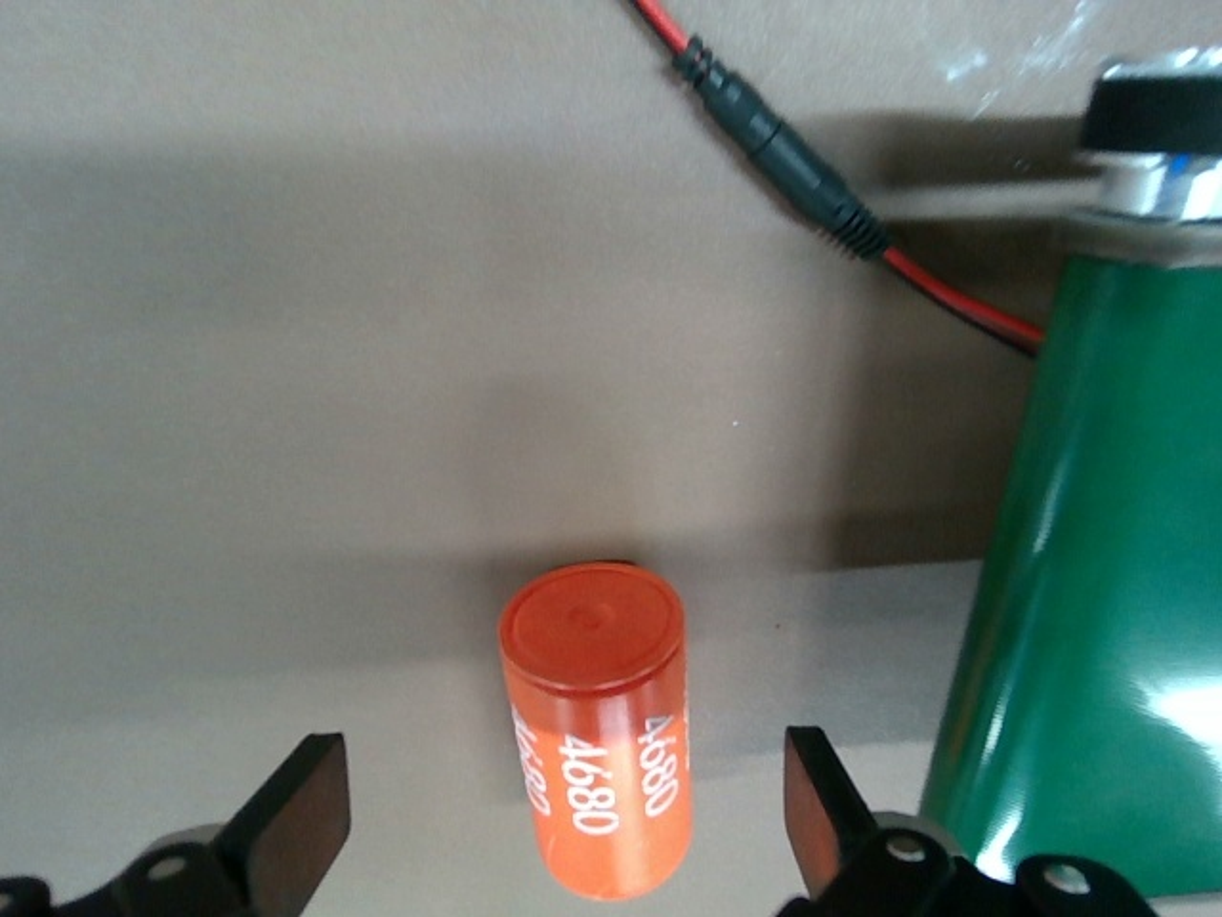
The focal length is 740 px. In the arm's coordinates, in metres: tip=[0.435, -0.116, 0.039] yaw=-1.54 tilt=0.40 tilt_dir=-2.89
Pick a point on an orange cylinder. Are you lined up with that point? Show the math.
Orange cylinder: at (592, 635)
Where the gripper would land: (569, 722)
Error right in the image ≈ 0.006 m
Error up in the image ≈ 0.012 m
Image right, in the arm's axes = (cos(yaw), sin(yaw)) = (cos(-1.54), sin(-1.54)) = (0.031, -1.000)
Image up, in the arm's axes = (-sin(yaw), cos(yaw)) = (1.000, 0.031)
Move = error right * image right + error up * image up = 0.006 * (0.031, -1.000) + 0.012 * (1.000, 0.031) = (0.012, -0.006) m
New position = tip + move = (0.435, -0.116) + (0.012, -0.006) = (0.447, -0.122) m
Distance to move = sqrt(0.012^2 + (-0.006)^2) = 0.013 m
Lined up (within 0.02 m)? 0.013 < 0.02, so yes
